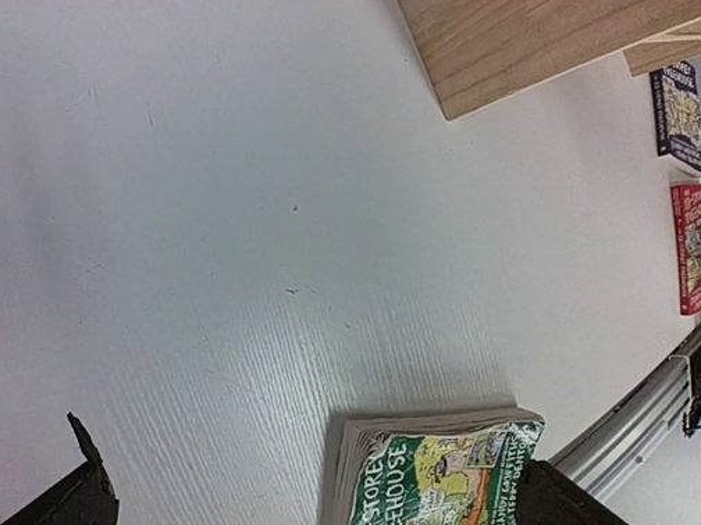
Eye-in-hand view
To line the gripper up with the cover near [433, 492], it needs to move 9.5 centimetres to the right.
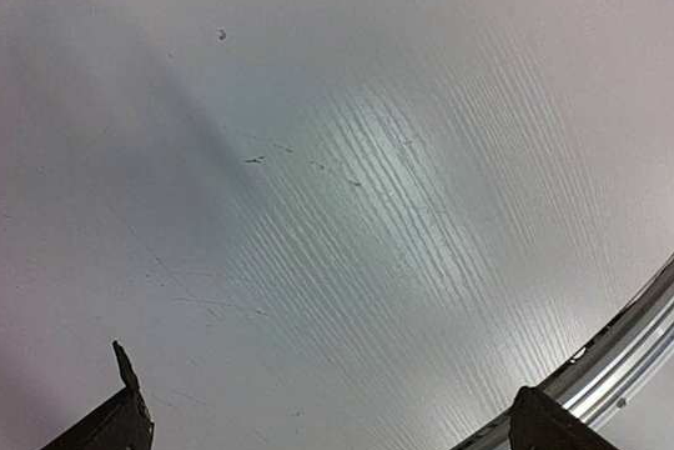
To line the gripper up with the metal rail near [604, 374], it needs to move 23.9 centimetres to the right.
